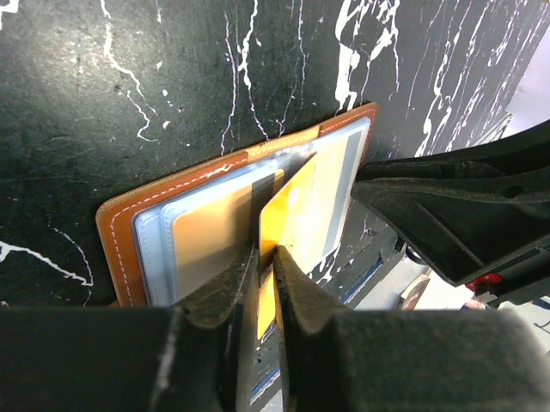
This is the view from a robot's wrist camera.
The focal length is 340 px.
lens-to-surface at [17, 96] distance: 7cm
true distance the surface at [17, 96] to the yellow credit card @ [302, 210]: 12cm
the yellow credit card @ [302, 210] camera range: 17cm
